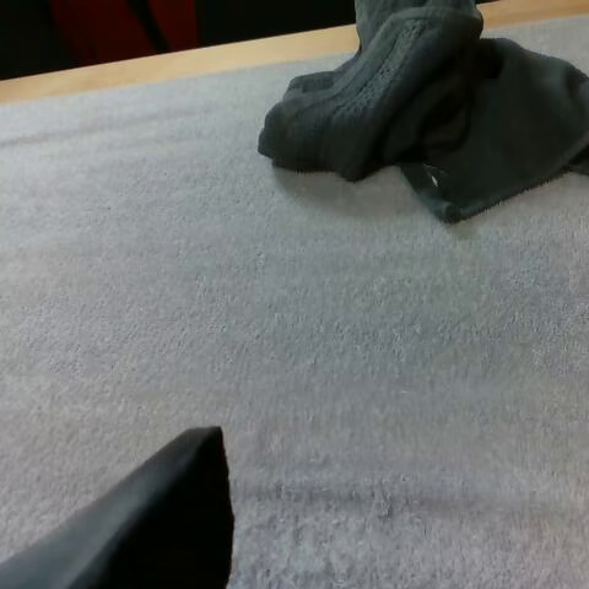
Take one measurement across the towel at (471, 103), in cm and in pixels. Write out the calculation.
True size ≈ 14.0 cm
Edge pixels: (435, 212), (493, 40)
Size in the image = √((493 − 435)² + (212 − 40)²) = 182 px
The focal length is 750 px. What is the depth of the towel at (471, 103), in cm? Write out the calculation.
Distance = focal length × true size ÷ size in the image = 750 × 14.0 ÷ 182 = 57.7 cm
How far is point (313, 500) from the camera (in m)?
0.403
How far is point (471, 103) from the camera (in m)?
0.556
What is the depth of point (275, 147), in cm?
58.8
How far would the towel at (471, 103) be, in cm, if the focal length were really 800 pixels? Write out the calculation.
Distance = focal length × true size ÷ size in the image = 800 × 14.0 ÷ 182 = 61.5 cm
